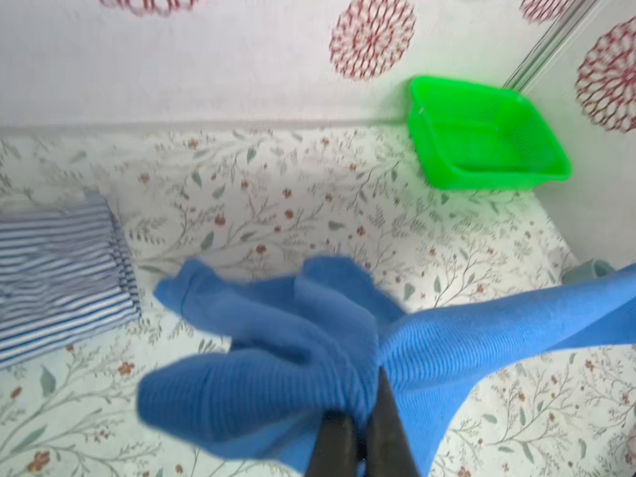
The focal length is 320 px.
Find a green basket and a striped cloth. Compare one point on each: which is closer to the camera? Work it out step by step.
Green basket: at (485, 140), depth ≈ 84.5 cm
Striped cloth: at (31, 281), depth ≈ 35.9 cm
Comparison: 35.9 < 84.5
Closer: striped cloth
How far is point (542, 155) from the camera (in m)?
0.786
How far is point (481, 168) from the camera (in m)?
0.780
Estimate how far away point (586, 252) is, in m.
0.777
